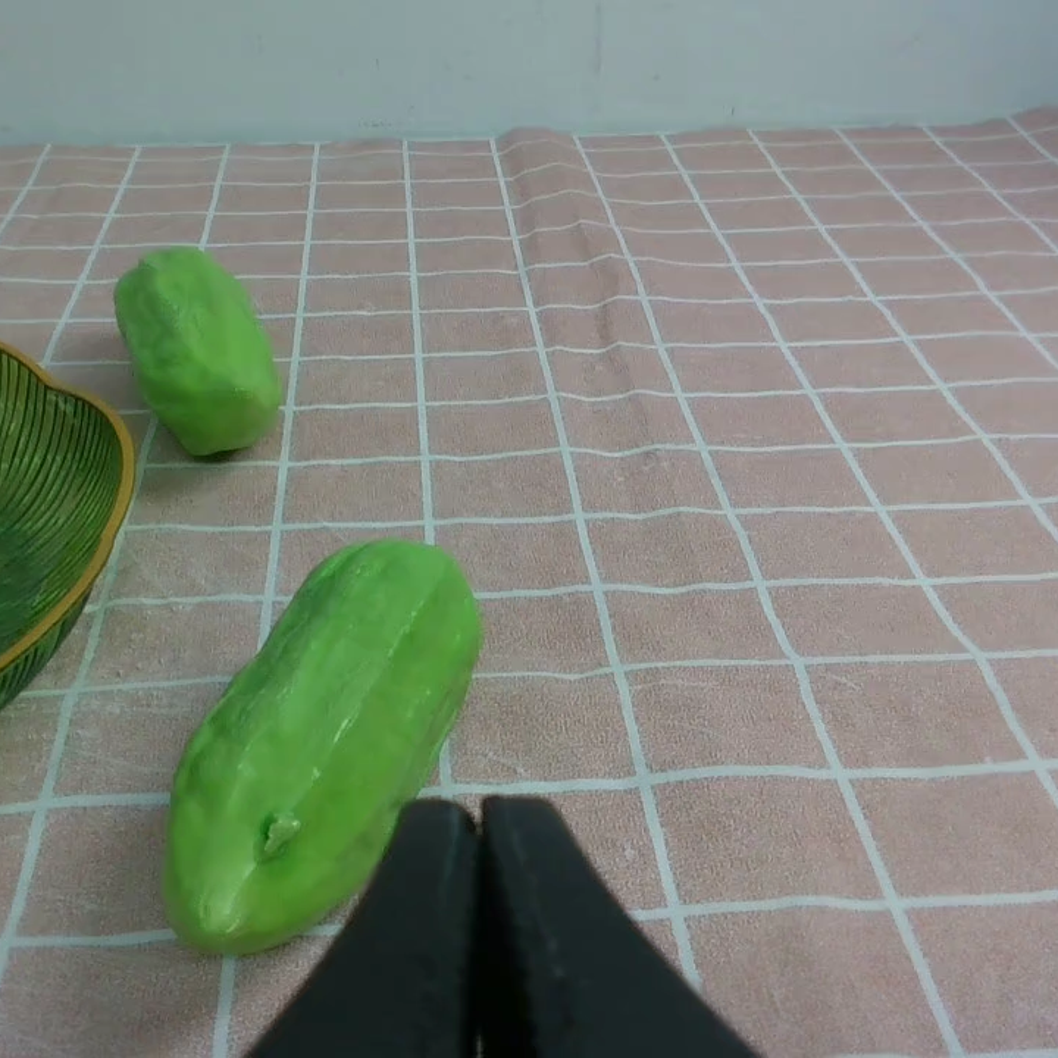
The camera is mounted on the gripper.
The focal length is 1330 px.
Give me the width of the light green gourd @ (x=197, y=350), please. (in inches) 1.8 inches
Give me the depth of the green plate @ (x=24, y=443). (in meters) 0.430 meters
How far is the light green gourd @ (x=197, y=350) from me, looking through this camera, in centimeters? 43.3 centimeters
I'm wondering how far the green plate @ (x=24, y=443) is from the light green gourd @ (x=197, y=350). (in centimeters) 6.3 centimeters
